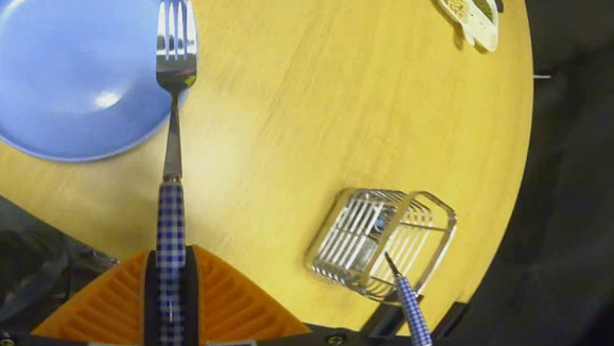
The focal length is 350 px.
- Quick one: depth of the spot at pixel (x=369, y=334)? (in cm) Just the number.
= 38.2
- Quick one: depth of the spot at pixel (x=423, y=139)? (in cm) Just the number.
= 40.1
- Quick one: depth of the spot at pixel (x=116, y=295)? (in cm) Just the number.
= 9.7
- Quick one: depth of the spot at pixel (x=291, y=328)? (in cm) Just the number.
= 9.6
